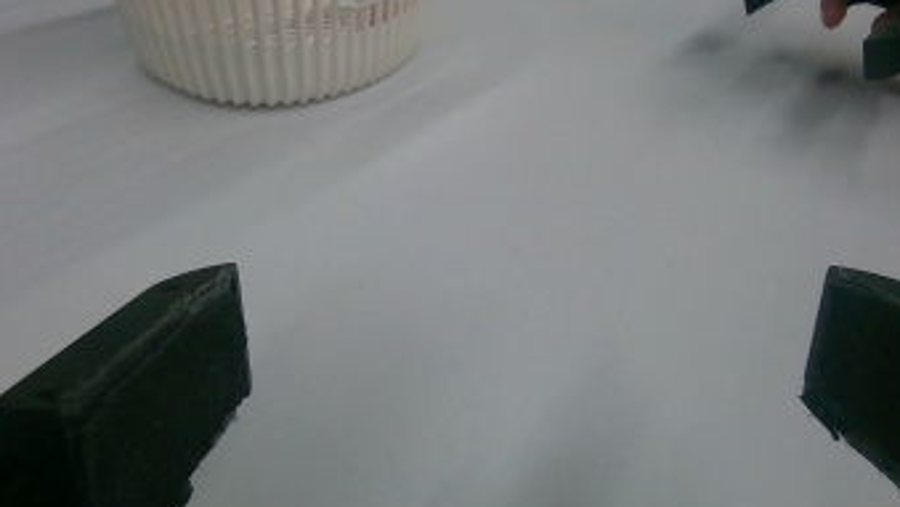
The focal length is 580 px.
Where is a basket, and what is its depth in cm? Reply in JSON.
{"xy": [274, 14], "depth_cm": 23.0}
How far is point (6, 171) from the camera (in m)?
0.215
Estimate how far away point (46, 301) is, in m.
0.176
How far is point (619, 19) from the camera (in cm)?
39.7
